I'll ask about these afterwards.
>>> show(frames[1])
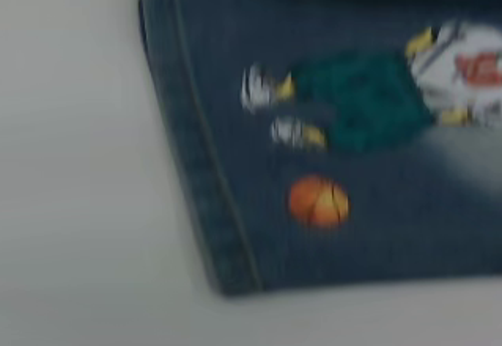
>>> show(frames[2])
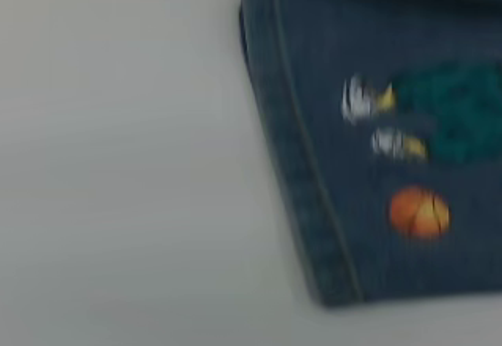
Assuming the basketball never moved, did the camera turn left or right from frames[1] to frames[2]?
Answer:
Left.
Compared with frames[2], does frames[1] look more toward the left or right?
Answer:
Right.
